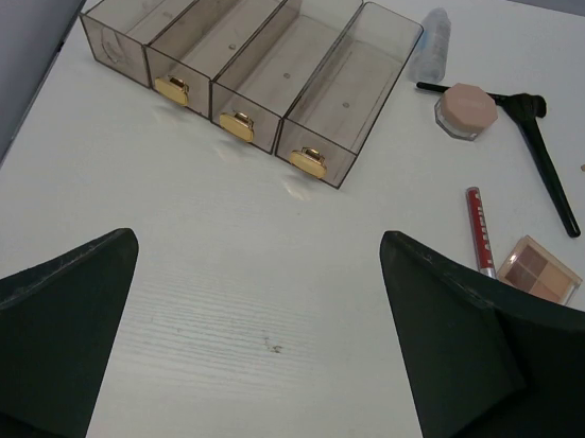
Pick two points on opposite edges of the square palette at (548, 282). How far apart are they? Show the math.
Real span: about 6.9 cm
Edge pixels: (510, 255), (570, 297)
Span in pixels = sqrt((570 - 510)^2 + (297 - 255)^2) = 73 px
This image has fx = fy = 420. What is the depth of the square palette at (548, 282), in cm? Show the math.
Depth = focal length * real span / span in pixels = 420 * 6.9 / 73 = 39.7 cm
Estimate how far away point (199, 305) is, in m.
0.362
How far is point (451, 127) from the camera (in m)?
0.480
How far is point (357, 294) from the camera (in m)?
0.385
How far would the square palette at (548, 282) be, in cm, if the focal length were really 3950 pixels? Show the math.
Depth = focal length * real span / span in pixels = 3950 * 6.9 / 73 = 373.4 cm
